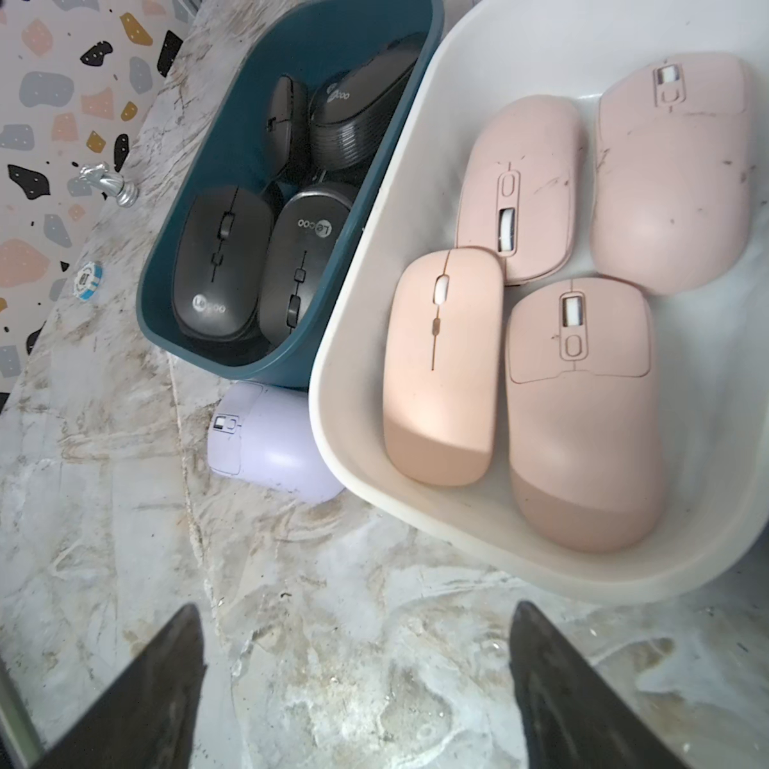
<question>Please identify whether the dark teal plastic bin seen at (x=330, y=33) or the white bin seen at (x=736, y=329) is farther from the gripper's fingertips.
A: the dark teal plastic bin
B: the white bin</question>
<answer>A</answer>
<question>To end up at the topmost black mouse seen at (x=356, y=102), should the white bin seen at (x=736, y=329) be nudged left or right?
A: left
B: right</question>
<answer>A</answer>
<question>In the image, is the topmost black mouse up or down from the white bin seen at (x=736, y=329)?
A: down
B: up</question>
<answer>B</answer>
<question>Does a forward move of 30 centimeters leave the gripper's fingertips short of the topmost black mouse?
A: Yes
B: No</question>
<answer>B</answer>
